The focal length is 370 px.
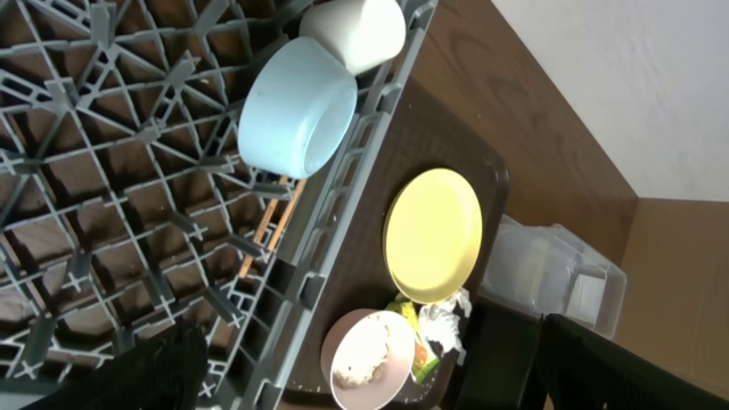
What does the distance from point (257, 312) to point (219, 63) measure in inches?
9.52

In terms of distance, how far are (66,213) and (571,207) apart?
811mm

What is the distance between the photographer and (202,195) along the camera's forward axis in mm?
339

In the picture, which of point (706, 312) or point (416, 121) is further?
point (706, 312)

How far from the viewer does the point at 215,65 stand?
32.8 cm

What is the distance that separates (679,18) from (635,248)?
0.653 metres

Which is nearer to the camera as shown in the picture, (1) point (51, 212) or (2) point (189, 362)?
(2) point (189, 362)

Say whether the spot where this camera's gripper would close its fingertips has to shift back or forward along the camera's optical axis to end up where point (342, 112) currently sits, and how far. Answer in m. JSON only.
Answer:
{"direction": "forward", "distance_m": 0.213}

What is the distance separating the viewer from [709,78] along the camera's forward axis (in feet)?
1.816

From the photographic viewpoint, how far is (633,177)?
0.905 metres

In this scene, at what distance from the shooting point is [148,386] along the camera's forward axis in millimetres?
72

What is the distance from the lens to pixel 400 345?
18.42 inches

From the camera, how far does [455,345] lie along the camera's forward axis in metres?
0.551

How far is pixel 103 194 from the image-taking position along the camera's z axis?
29.5cm

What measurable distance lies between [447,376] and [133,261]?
1.498 ft

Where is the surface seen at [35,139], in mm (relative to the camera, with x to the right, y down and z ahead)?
(-242, -48, 267)

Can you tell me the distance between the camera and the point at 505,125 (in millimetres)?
610

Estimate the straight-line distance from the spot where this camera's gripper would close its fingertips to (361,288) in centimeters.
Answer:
36.9

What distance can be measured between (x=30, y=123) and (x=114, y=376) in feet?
0.976

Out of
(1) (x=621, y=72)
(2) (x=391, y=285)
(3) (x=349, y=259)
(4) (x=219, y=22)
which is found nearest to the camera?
(4) (x=219, y=22)

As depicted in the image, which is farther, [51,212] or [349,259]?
[349,259]

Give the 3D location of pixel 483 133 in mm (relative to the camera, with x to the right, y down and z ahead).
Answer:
(181, -112, 577)

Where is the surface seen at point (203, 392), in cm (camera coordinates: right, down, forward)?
(-15.4, 17.4, 34.3)

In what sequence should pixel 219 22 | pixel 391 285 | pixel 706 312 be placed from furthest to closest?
pixel 706 312 > pixel 391 285 > pixel 219 22

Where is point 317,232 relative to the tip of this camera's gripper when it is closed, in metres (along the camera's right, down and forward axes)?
(-0.046, -0.009, 0.249)

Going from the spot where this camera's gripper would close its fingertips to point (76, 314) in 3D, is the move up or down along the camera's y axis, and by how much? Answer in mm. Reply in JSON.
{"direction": "down", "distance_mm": 54}

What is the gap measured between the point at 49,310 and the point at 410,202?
0.375m
